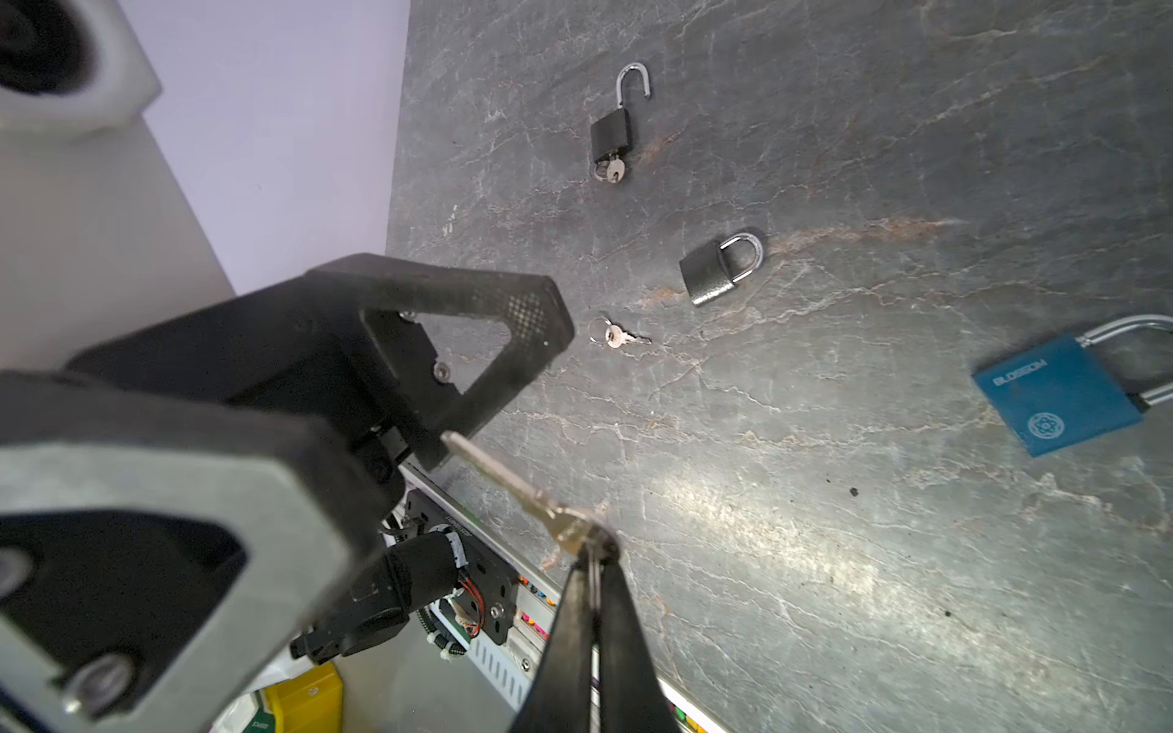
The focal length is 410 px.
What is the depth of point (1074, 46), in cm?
17.3
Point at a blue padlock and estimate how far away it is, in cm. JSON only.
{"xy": [1057, 395], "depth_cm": 16.7}
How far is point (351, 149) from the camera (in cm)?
54.4
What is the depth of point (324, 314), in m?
0.119
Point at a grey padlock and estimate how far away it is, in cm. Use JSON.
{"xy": [710, 281], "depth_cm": 25.9}
